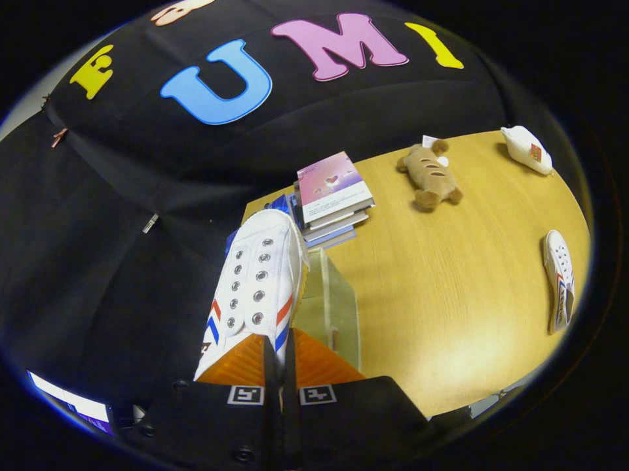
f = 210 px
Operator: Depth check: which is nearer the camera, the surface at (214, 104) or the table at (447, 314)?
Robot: the table at (447, 314)
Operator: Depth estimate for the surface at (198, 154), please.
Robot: 66.0 cm
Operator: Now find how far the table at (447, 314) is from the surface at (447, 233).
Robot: 19.7 cm
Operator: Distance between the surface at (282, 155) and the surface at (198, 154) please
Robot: 31.4 cm
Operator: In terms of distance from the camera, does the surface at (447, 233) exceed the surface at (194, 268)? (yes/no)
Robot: no
